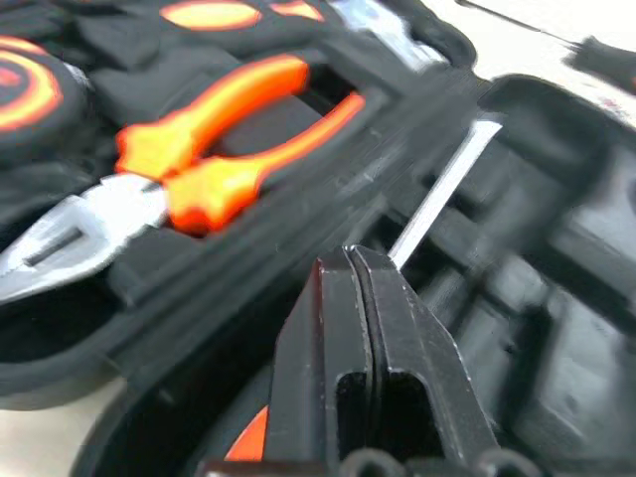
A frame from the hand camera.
**What depth does the camera see pixel (212, 195) at? I need it in cm. No need to be exact. Answer in JSON.**
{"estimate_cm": 12}

**What's the range from the camera to pixel (323, 77)? I need it in cm. No need to be exact. Answer in JSON.**
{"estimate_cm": 17}

**camera to pixel (170, 142) longer than camera to pixel (289, 33)? Answer in JSON.**
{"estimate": false}

**How far is pixel (158, 39) away from pixel (413, 99)? I need it in cm. No need to be exact. Answer in JSON.**
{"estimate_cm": 11}

**Taking 8 cm as the threshold, is pixel (158, 39) beyond it from the camera? Answer in JSON.**
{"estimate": true}

**camera to pixel (413, 99) distance pls
I need it in cm. No need to be exact. Answer in JSON.**
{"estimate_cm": 17}

